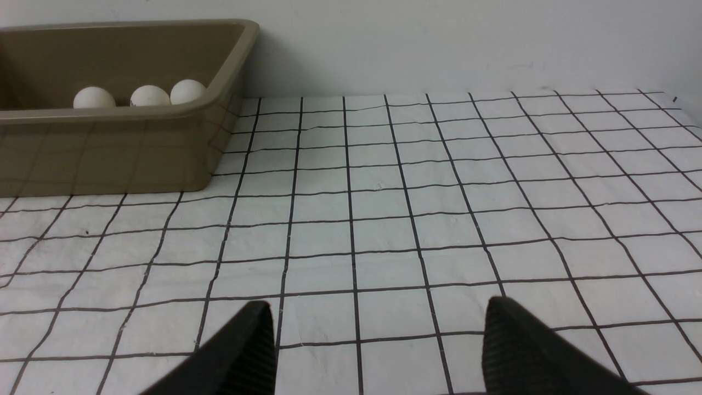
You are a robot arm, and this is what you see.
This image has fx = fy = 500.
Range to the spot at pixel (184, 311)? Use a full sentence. The camera is separated from the spot at pixel (184, 311) by 31.7 centimeters.
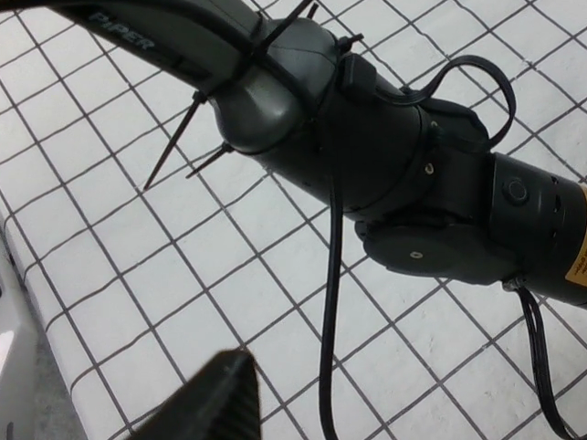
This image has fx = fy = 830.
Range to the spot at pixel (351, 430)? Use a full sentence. The camera is separated from the spot at pixel (351, 430) by 40.4 centimeters.
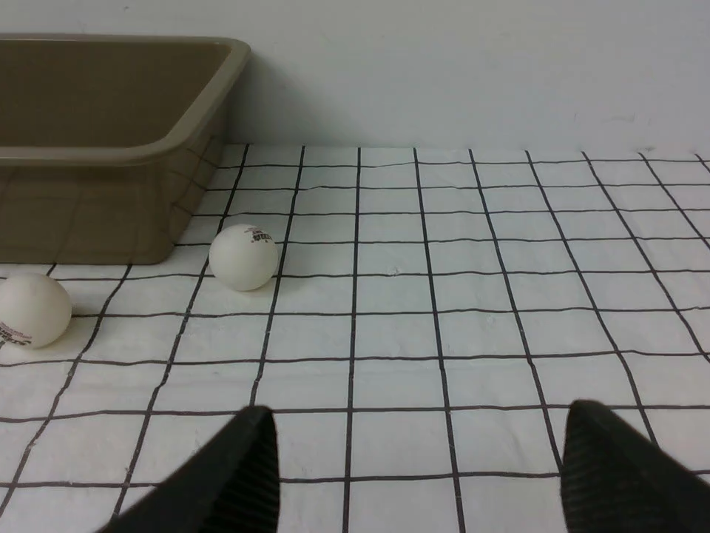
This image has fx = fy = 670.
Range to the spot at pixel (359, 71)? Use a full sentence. The camera is separated from the spot at pixel (359, 71) by 55.6 centimeters.
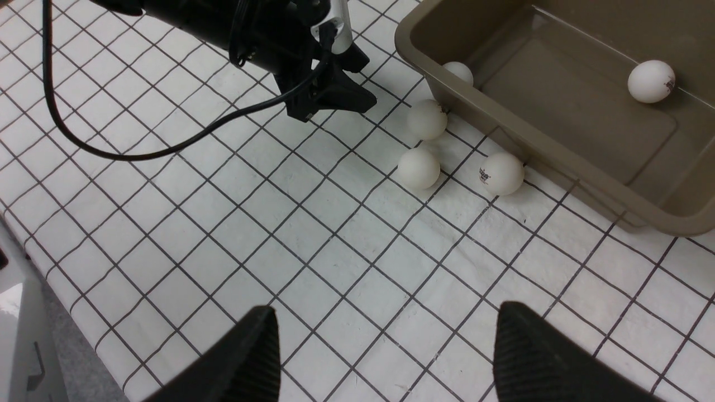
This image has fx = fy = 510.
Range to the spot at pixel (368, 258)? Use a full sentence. The camera is separated from the spot at pixel (368, 258) by 39.8 centimeters.
